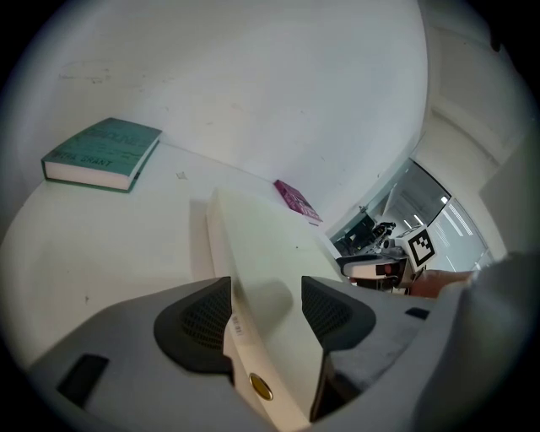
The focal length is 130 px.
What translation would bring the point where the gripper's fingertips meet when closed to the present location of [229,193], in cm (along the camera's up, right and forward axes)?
(8.7, -7.1, 7.7)

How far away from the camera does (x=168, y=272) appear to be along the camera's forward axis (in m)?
0.12

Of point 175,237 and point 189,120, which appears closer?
point 175,237

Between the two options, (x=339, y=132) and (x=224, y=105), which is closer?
(x=224, y=105)

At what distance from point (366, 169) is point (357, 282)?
1142 millimetres

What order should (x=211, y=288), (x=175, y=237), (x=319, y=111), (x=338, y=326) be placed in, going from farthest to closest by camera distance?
(x=319, y=111) > (x=175, y=237) > (x=211, y=288) > (x=338, y=326)

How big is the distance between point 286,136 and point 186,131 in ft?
1.15

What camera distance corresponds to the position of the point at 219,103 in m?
0.28

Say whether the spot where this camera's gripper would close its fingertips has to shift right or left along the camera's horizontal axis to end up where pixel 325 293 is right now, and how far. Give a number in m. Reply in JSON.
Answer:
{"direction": "right", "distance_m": 0.025}

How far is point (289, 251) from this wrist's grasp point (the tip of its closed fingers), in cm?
3.7

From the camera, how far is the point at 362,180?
3.488ft

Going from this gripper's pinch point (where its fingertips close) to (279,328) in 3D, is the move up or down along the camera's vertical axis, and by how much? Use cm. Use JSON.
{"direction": "down", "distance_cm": 3.7}

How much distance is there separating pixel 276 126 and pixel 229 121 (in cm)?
16.7

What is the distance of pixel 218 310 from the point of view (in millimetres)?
73

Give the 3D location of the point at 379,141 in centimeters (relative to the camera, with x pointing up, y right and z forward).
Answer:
(57.7, 83.8, 72.0)

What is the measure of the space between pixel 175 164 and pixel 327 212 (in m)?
1.24

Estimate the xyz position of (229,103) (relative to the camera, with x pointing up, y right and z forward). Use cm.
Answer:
(32.7, -11.8, 28.9)

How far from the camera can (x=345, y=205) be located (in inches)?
51.79

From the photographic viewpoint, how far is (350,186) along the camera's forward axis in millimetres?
1024

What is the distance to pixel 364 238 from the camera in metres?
2.55

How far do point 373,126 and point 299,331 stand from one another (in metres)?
1.05

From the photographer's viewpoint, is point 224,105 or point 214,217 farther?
point 224,105

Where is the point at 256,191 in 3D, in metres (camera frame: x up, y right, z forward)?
(0.082, -0.046, 0.426)

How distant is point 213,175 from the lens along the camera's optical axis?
1.059ft

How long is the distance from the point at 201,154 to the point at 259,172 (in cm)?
24.2

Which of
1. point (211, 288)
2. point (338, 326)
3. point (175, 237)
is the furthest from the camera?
point (175, 237)

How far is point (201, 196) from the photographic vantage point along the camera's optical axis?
24.2cm
